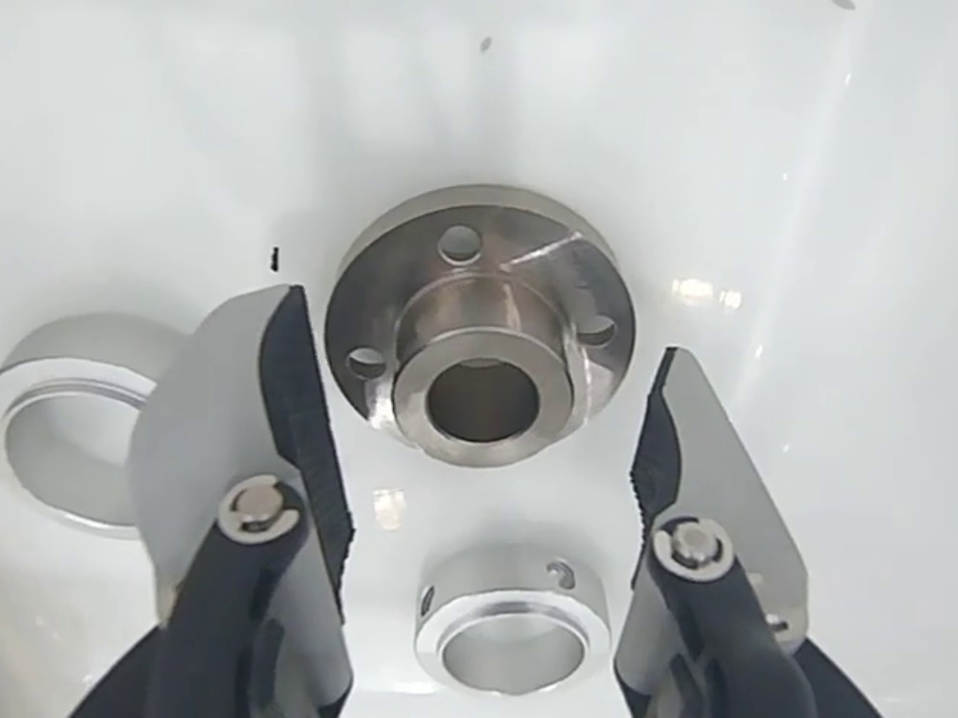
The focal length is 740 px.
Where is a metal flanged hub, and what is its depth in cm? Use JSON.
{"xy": [477, 321], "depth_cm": 11.5}
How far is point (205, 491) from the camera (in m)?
0.093
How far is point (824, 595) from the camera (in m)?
0.197
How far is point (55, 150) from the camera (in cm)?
11.9
